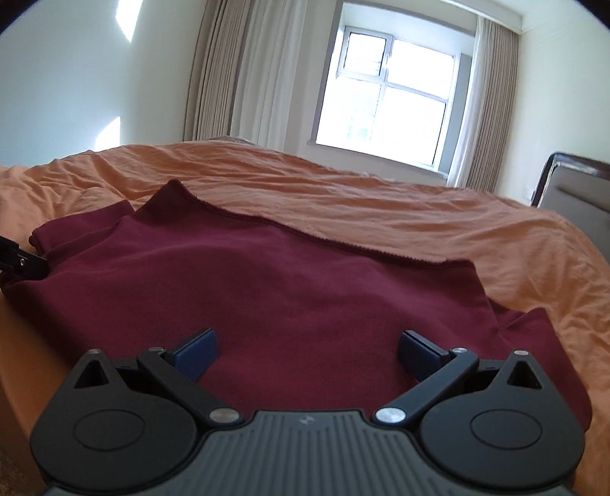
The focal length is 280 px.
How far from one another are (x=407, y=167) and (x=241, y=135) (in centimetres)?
168.1

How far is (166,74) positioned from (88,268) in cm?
276.7

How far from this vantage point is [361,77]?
2.87m

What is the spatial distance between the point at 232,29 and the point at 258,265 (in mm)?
3111

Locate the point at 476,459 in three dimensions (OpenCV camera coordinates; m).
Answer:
(0.033, 0.040, 0.035)

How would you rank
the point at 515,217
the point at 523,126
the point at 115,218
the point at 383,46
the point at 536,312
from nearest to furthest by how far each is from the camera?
the point at 536,312 → the point at 115,218 → the point at 515,217 → the point at 523,126 → the point at 383,46

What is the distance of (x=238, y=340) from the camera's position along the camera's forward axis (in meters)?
0.16

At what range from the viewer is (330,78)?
8.277 ft

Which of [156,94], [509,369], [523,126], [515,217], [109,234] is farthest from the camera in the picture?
[156,94]

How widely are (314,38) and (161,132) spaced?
5.759 feet

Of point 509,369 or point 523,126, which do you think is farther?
point 523,126

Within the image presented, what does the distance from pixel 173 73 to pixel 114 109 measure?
33.03 inches

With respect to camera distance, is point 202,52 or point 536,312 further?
point 202,52

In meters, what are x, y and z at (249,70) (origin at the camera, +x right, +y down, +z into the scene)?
(-0.563, -1.796, 2.408)

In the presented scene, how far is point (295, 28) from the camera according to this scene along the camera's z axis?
84.88 inches

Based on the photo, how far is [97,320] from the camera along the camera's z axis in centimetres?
13.4

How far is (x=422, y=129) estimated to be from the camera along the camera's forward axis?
295.6cm

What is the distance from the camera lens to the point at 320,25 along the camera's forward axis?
218.5cm

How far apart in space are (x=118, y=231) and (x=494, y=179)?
294.4 cm

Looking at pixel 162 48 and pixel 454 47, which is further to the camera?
pixel 454 47

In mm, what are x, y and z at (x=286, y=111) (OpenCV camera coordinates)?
(-178, -1324, 2529)

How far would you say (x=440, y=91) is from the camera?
2.75 metres

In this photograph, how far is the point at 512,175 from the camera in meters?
1.96
